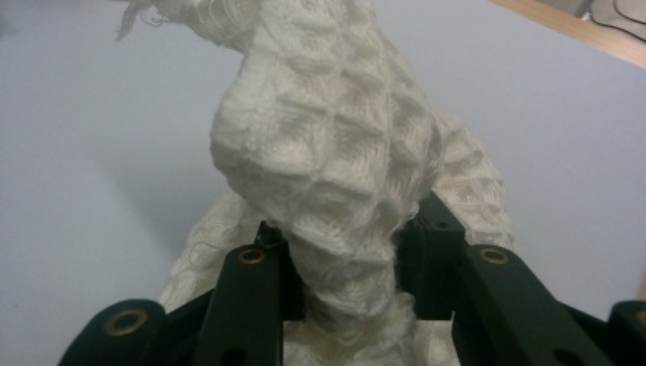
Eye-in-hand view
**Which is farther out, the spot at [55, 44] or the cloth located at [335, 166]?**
the spot at [55, 44]

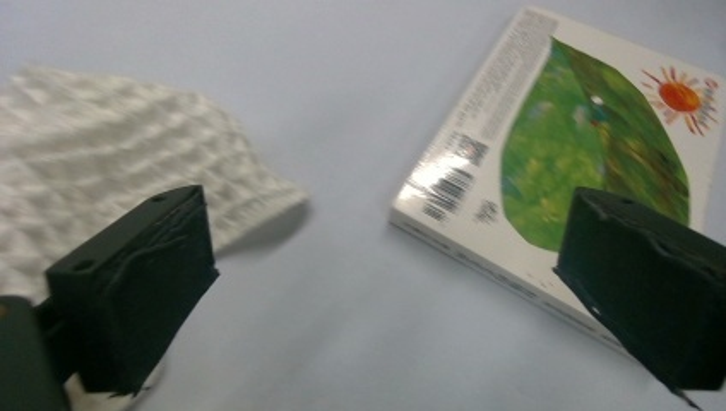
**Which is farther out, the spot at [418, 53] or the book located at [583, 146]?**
the spot at [418, 53]

